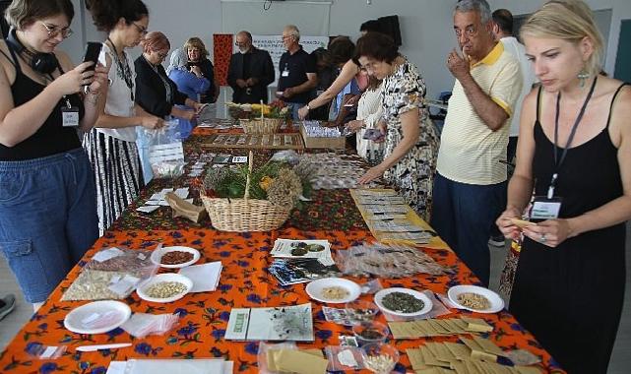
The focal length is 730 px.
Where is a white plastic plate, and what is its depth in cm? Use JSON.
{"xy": [94, 313], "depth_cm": 194.4}
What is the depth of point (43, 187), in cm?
244.7
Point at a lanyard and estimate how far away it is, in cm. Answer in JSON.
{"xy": [569, 138], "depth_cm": 218.0}
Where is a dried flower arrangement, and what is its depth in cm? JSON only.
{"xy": [260, 183], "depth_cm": 250.2}
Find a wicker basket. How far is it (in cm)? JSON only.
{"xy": [244, 212], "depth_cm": 248.0}
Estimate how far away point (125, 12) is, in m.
3.015
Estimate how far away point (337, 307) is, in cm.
201.7
